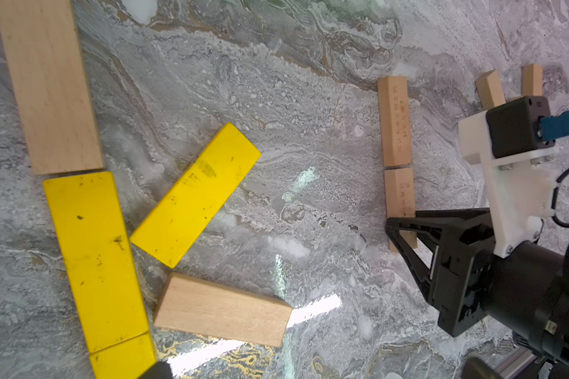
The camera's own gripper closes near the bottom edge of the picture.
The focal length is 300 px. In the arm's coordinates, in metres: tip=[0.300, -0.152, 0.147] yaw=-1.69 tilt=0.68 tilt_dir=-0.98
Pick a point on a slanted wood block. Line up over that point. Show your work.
Slanted wood block: pixel (224, 308)
Going straight down, the gripper lands at: (219, 274)
Gap right in the image ≈ -0.002 m
Gap up in the image ≈ -0.018 m
Image right, in the arm's axes = (cos(yaw), sin(yaw)) = (cos(-1.69), sin(-1.69)) = (-0.119, -0.993)
Image up, in the arm's axes = (-sin(yaw), cos(yaw)) = (0.993, -0.119)
Move = gap right × image right + gap up × image up = -0.002 × (-0.119, -0.993) + (-0.018) × (0.993, -0.119) = (-0.018, 0.004) m
Target = tip + move = (0.300, -0.152) + (-0.018, 0.004) = (0.282, -0.148) m
Distance to move = √((-0.018)² + 0.004²) = 0.018 m
Already lined up (within 0.02 m)? 0.018 < 0.02, so yes
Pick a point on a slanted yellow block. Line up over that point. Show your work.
Slanted yellow block: pixel (196, 194)
Going straight down, the gripper lands at: (219, 274)
Gap right in the image ≈ -0.017 m
Gap up in the image ≈ 0.053 m
Image right, in the arm's axes = (cos(yaw), sin(yaw)) = (cos(-1.69), sin(-1.69)) = (-0.119, -0.993)
Image up, in the arm's axes = (-sin(yaw), cos(yaw)) = (0.993, -0.119)
Move = gap right × image right + gap up × image up = -0.017 × (-0.119, -0.993) + 0.053 × (0.993, -0.119) = (0.055, 0.011) m
Target = tip + move = (0.300, -0.152) + (0.055, 0.011) = (0.355, -0.141) m
Distance to move = √(0.055² + 0.011²) = 0.056 m
Already lined up (within 0.02 m)? 0.056 ≥ 0.02, so no
